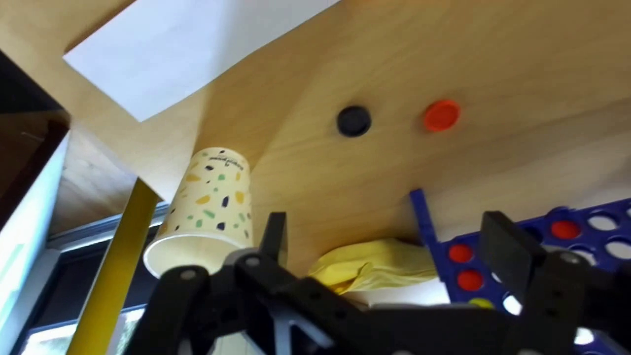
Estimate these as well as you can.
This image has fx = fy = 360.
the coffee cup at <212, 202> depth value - 11.6 inches.
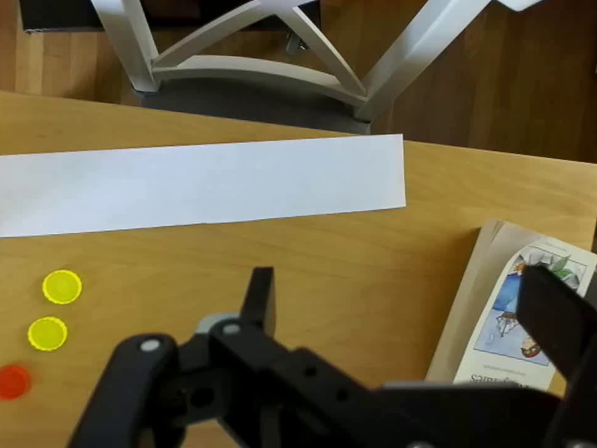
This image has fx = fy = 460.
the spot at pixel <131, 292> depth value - 17.6 inches.
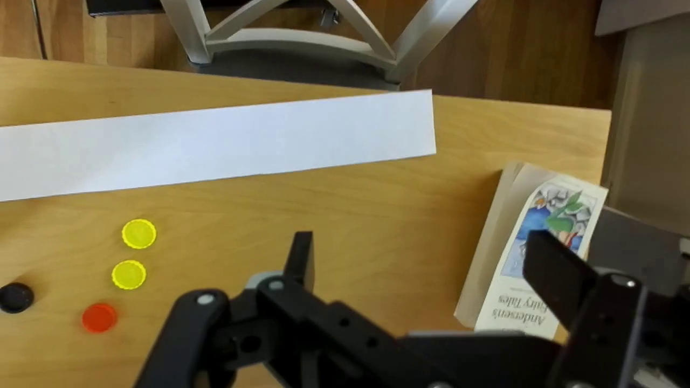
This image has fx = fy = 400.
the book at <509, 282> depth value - 17.7 inches.
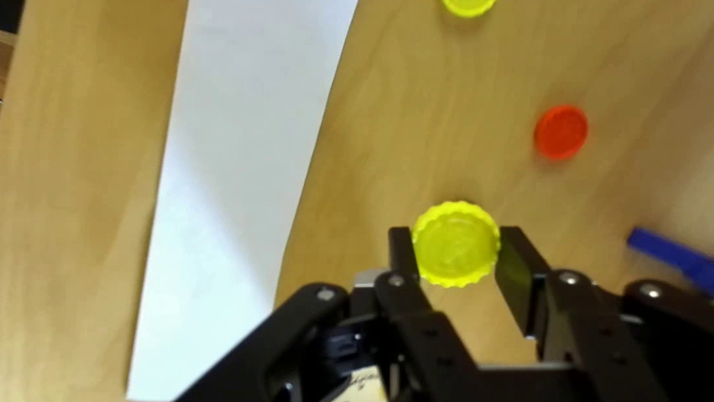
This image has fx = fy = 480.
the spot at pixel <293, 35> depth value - 9.0 inches.
